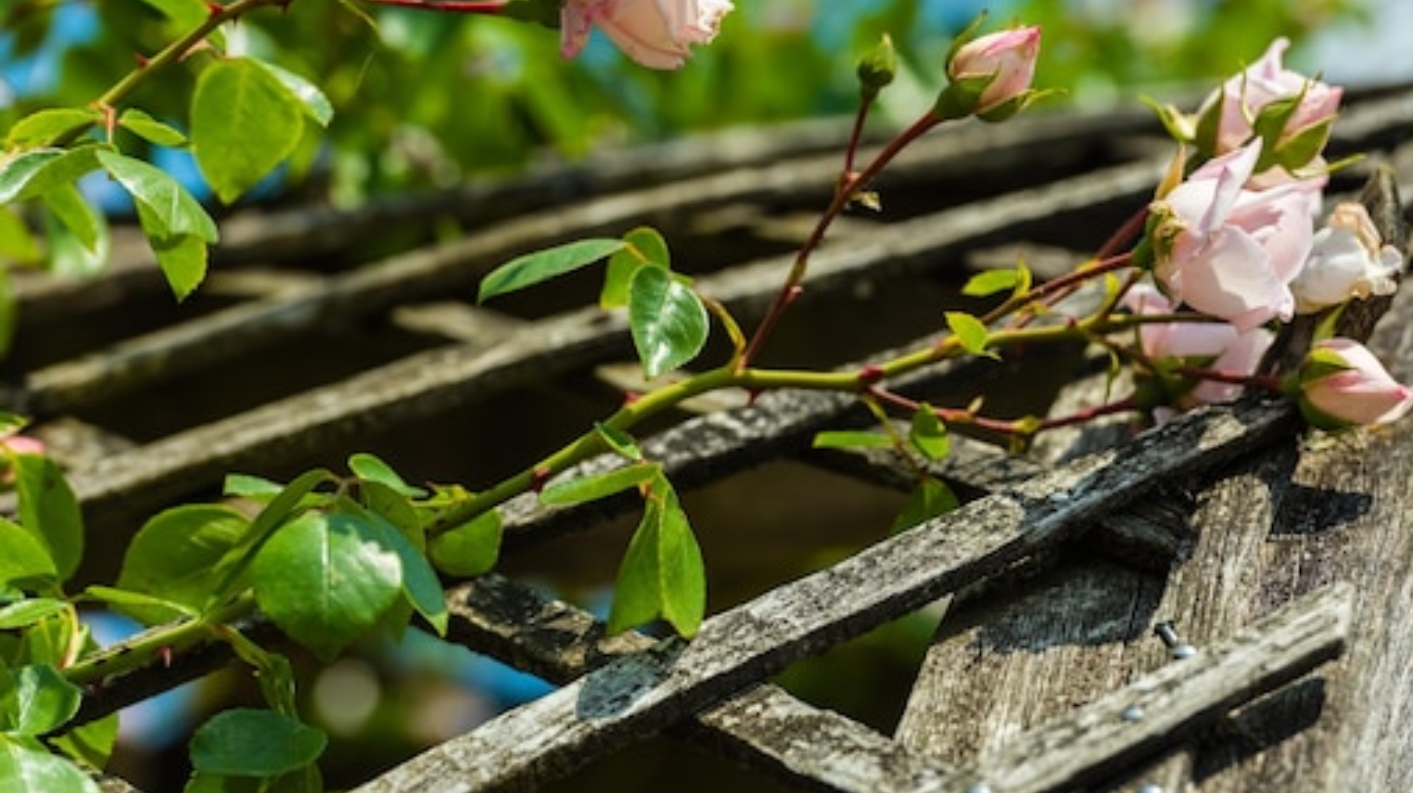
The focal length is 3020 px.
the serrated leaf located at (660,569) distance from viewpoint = 84.1 centimetres
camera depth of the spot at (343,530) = 80.9 centimetres
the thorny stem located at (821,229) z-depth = 88.5 centimetres
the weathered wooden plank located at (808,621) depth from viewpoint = 87.0 centimetres
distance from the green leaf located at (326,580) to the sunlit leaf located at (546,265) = 11.6 centimetres
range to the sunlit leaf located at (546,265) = 85.9 centimetres
